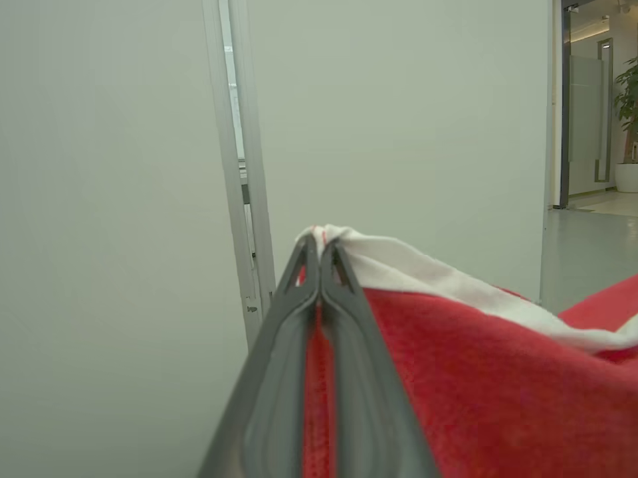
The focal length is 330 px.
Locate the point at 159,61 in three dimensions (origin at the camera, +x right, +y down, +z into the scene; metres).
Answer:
(-0.291, -0.325, 0.562)

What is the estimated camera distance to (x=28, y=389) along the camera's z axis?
21.60 inches

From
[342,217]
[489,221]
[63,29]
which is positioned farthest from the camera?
[489,221]

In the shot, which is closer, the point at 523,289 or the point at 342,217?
the point at 342,217

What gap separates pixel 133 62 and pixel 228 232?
0.352 meters

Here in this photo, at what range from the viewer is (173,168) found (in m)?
0.599

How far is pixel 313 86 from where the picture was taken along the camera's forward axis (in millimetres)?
695

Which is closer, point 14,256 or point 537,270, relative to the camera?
point 14,256

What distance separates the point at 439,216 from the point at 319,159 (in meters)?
0.393

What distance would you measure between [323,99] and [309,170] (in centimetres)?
16.0

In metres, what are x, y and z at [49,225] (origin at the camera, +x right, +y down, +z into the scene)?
(-0.462, -0.023, 0.527)

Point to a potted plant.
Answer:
(637,99)

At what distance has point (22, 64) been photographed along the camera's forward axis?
0.476 metres

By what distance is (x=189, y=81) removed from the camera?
589 millimetres

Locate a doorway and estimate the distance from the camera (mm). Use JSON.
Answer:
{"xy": [607, 133], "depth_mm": 3720}

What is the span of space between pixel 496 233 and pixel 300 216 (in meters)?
0.653

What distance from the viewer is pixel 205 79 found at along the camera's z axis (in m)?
0.601

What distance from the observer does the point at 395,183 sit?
823 millimetres

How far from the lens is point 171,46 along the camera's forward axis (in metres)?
0.567
